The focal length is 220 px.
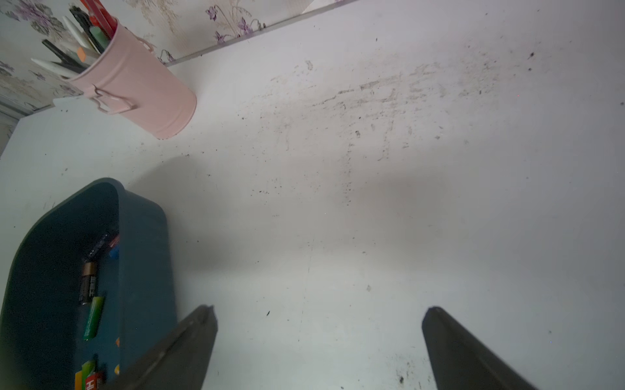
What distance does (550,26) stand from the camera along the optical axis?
224mm

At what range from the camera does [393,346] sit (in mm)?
175

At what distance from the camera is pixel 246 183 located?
268 millimetres

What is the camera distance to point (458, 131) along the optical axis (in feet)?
0.70

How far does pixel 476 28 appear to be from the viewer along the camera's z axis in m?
0.25

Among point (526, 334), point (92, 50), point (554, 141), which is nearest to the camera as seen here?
point (526, 334)

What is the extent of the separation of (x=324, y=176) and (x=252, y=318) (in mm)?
152

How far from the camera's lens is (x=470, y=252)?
0.18m

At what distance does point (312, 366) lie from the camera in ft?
0.61

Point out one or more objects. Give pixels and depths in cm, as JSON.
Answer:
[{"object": "box", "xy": [142, 237], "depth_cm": 22.8}]

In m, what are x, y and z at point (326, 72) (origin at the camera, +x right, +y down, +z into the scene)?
(0.018, -0.150, 0.291)

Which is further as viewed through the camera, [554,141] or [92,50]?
[92,50]

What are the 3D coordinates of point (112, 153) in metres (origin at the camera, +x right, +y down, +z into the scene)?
(-0.339, -0.065, 0.370)

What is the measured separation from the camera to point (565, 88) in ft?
0.66

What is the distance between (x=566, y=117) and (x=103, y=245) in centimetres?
52.0

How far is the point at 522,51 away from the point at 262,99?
0.979 feet

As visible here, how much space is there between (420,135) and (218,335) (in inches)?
10.94

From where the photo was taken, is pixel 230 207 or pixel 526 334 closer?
pixel 526 334
